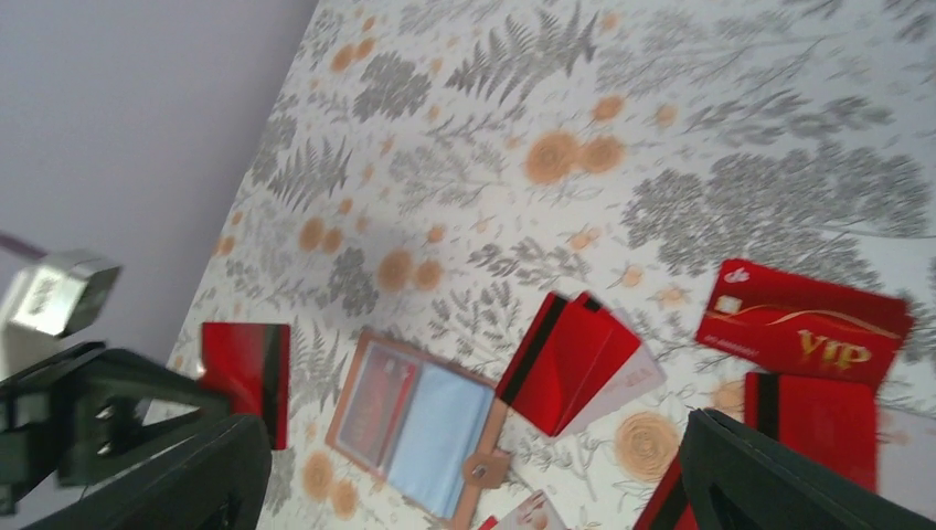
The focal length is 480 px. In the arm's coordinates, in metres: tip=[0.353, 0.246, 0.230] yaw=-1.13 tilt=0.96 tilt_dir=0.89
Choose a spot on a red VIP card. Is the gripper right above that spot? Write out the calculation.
Red VIP card: at (814, 328)
Going straight down, the gripper lands at: (694, 451)
Offset right in the picture ≈ 0.070 m
Offset up in the picture ≈ 0.059 m
Picture right, in the arm's axes = (cos(yaw), sin(yaw)) = (cos(-1.13), sin(-1.13)) = (0.427, -0.904)
Picture up, in the arm's axes = (-sin(yaw), cos(yaw)) = (0.904, 0.427)
Move = offset right × picture right + offset up × picture up = 0.070 × (0.427, -0.904) + 0.059 × (0.904, 0.427) = (0.083, -0.038) m
Goal = tip + move = (0.353, 0.246) + (0.083, -0.038) = (0.436, 0.208) m
Length of the move = √(0.083² + (-0.038)²) = 0.091 m
Lined up (within 0.02 m)? 0.091 ≥ 0.02, so no
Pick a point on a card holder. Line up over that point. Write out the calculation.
Card holder: at (417, 422)
Going straight down, the gripper lands at: (694, 451)
Offset right in the picture ≈ -0.191 m
Offset up in the picture ≈ 0.022 m
Picture right, in the arm's axes = (cos(yaw), sin(yaw)) = (cos(-1.13), sin(-1.13)) = (0.427, -0.904)
Picture up, in the arm's axes = (-sin(yaw), cos(yaw)) = (0.904, 0.427)
Move = offset right × picture right + offset up × picture up = -0.191 × (0.427, -0.904) + 0.022 × (0.904, 0.427) = (-0.062, 0.182) m
Goal = tip + move = (0.353, 0.246) + (-0.062, 0.182) = (0.291, 0.428) m
Length of the move = √((-0.062)² + 0.182²) = 0.192 m
Lined up before the move (within 0.02 m)? 0.192 ≥ 0.02, so no
